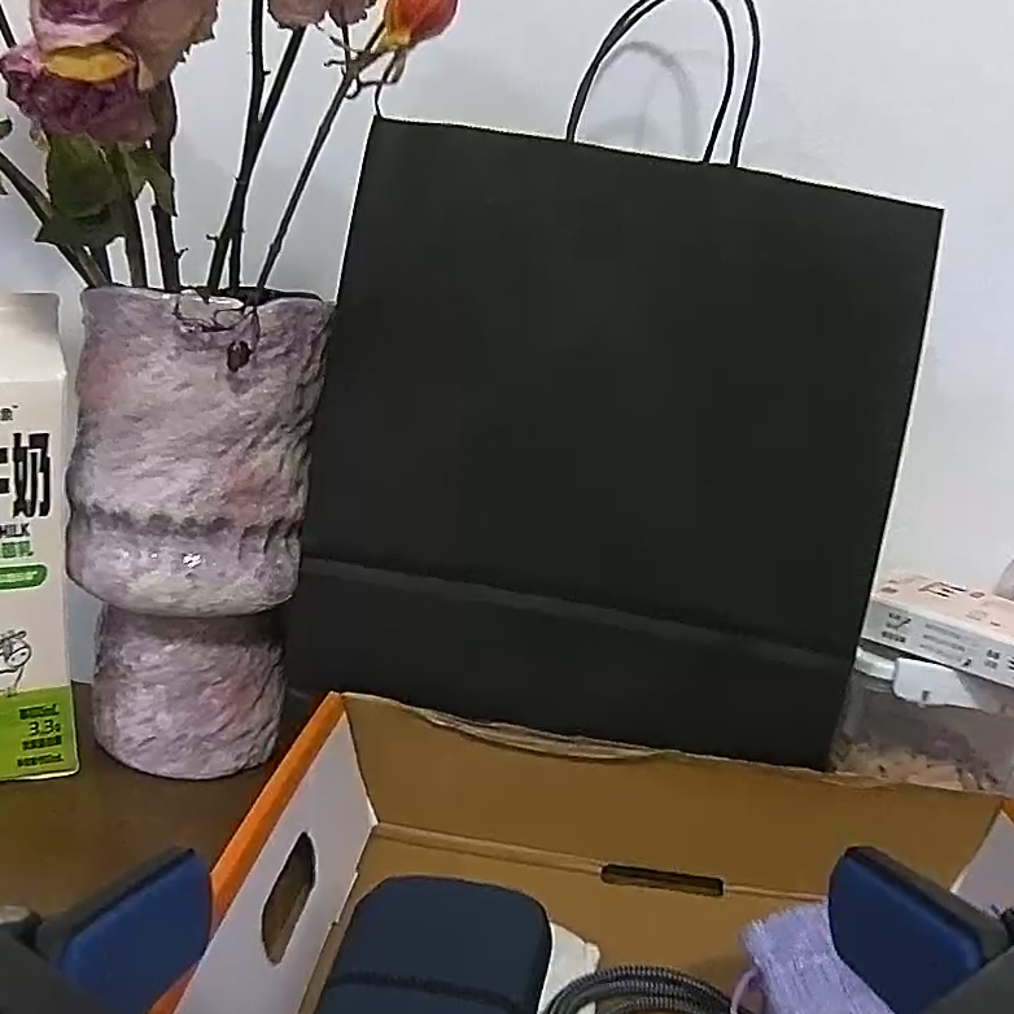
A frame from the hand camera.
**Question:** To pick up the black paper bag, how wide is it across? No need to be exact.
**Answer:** 25 centimetres

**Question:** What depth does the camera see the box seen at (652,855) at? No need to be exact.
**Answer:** 44 centimetres

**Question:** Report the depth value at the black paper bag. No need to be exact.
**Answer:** 40 centimetres

